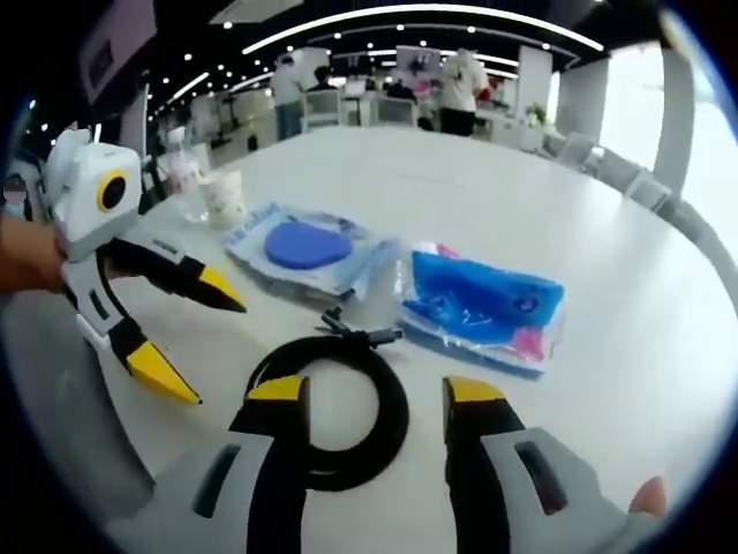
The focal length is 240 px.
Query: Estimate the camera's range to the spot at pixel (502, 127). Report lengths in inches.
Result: 86 in
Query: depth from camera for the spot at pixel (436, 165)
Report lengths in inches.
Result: 20 in
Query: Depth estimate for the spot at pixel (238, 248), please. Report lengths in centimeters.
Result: 27 cm
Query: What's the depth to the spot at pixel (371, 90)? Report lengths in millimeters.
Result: 2892 mm
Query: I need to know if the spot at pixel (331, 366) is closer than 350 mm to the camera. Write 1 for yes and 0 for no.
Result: 1
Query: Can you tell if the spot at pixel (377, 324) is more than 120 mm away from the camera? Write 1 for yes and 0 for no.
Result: 1
